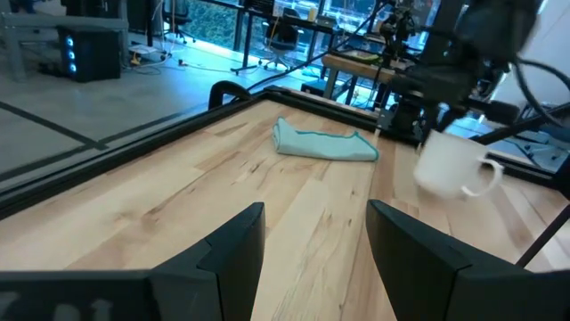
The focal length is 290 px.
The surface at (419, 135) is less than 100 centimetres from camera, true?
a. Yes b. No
a.
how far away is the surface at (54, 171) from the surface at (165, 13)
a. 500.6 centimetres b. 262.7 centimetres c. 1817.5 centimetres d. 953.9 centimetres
a.
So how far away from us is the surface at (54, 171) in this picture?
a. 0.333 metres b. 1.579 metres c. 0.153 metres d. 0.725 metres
a.
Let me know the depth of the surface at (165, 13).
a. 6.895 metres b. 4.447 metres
b.
